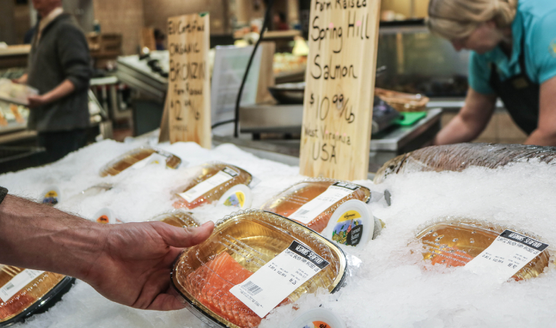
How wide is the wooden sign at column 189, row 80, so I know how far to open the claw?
11 cm

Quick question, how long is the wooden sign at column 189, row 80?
35 cm

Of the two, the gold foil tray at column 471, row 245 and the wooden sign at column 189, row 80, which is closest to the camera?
The gold foil tray

